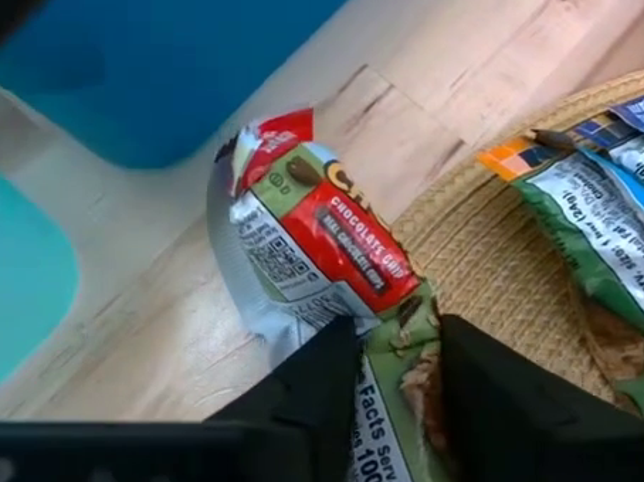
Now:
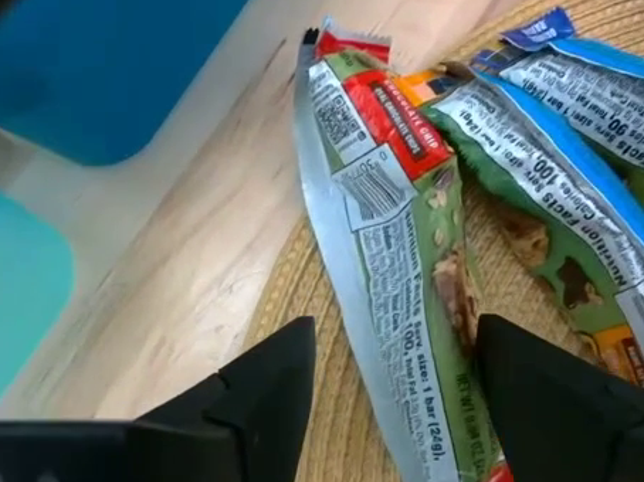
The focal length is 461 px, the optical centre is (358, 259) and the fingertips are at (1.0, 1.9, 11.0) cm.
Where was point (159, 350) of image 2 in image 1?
[162, 403]
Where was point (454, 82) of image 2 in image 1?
[550, 155]
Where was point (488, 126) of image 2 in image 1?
[593, 214]
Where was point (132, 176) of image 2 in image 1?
[168, 186]
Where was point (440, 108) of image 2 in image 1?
[538, 184]
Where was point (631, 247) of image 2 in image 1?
out of view
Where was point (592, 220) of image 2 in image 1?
out of view
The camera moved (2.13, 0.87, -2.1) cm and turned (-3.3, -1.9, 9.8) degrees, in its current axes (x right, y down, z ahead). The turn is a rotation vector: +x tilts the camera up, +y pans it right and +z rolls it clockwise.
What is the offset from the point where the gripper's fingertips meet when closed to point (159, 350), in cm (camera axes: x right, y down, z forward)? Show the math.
Match in image 1: (162, 403)
Lens distortion: small
Without the rotation = (162, 403) rotated by (3.3, 1.9, -9.8) degrees = (207, 402)
Disparity in y = 402 − 350 = 52 px
Pixels from centre = 402 − 259 = 143 px
Depth = (focal length × move down − pixels from centre × move ahead) ÷ disparity = (461 × 0.87 − 143 × (-2.1)) ÷ 52 = (401.07 − (-300.3)) ÷ 52 = 701.37 ÷ 52 = 13.5 cm
Right of the camera = (x − centre x) × depth ÷ focal length = (159 − 358) × 13.5 ÷ 461 = -5.8 cm
Down from the camera = (y − centre y) × depth ÷ focal length = (350 − 259) × 13.5 ÷ 461 = 2.7 cm
Offset = (right, down, depth) − fingertips = (-5.8, 2.7, 13.5) − (1.0, 1.9, 11.0) = (-6.8, 0.8, 2.5) cm
Would the fingertips close on that exact spot? no
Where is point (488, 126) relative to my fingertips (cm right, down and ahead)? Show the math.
Match in image 1: (593, 214)
Lens distortion: small
Without the rotation = (593, 214) rotated by (3.3, 1.9, -9.8) degrees = (601, 144)
Disparity in x = 601 − 488 = 113 px
Pixels from centre = 601 − 358 = 243 px
Depth = (focal length × move right − pixels from centre × move ahead) ÷ disparity = (461 × 2.13 − 243 × (-2.1)) ÷ 113 = (981.93 − (-510.3)) ÷ 113 = 1492.23 ÷ 113 = 13.2 cm
Right of the camera = (x − centre x) × depth ÷ focal length = (488 − 358) × 13.2 ÷ 461 = 3.7 cm
Down from the camera = (y − centre y) × depth ÷ focal length = (126 − 259) × 13.2 ÷ 461 = -3.8 cm
Offset = (right, down, depth) − fingertips = (3.7, -3.8, 13.2) − (1.0, 1.9, 11.0) = (2.7, -5.7, 2.2) cm
Would the fingertips close on that exact spot? no
